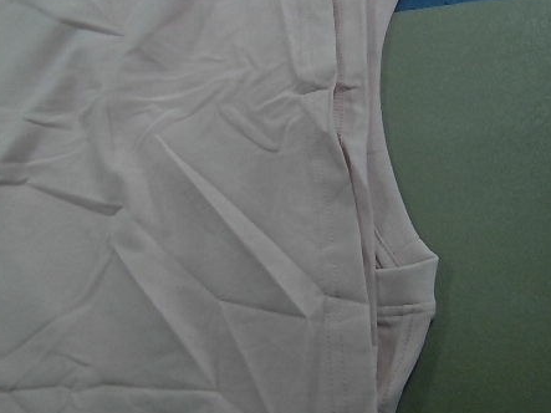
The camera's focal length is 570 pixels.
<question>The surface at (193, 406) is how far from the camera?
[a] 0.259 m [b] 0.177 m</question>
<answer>a</answer>
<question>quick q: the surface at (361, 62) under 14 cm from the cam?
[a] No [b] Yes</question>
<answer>a</answer>
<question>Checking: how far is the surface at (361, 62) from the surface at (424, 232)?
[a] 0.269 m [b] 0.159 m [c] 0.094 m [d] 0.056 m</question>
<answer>c</answer>
